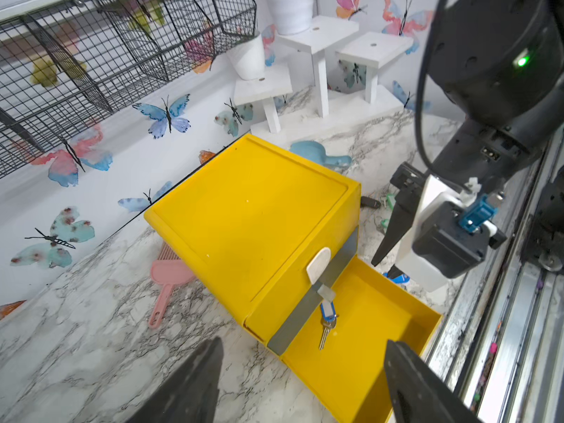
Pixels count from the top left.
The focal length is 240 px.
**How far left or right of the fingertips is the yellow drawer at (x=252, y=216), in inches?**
left by 2.2 in

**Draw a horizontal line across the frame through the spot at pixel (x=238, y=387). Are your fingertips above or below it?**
above

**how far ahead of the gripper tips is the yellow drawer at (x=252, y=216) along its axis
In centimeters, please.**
about 17.5 cm

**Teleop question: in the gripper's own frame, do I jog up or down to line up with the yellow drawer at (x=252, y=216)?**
down

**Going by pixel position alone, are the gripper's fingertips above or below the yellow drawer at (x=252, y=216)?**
below

